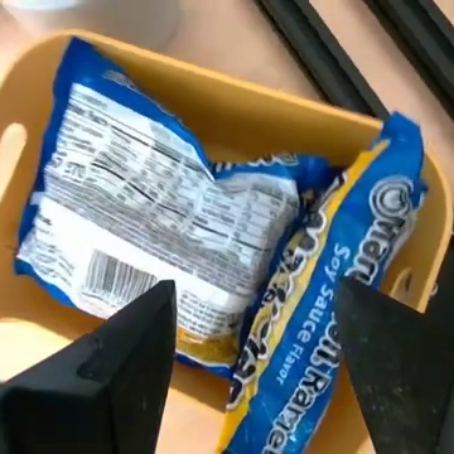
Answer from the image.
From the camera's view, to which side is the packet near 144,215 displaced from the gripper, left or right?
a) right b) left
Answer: b)
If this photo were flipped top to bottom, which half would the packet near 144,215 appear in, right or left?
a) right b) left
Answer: b)
